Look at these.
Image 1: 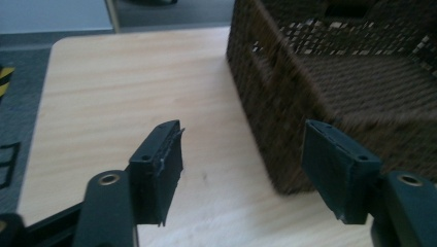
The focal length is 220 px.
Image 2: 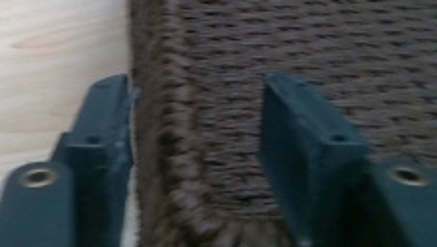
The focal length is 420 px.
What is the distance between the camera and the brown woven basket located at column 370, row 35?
about 29.9 cm
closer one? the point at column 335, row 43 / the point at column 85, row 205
the point at column 85, row 205
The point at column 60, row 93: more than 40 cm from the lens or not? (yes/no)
no
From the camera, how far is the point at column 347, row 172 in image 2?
about 7.9 cm
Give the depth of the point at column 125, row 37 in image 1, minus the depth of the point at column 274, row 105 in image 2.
29.0 cm
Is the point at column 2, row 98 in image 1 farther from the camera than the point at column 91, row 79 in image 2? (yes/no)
yes
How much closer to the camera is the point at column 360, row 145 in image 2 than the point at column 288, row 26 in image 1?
25.9 cm
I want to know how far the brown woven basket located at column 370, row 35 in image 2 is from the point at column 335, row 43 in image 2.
about 3.0 cm
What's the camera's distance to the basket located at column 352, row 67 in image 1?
about 37.3 cm
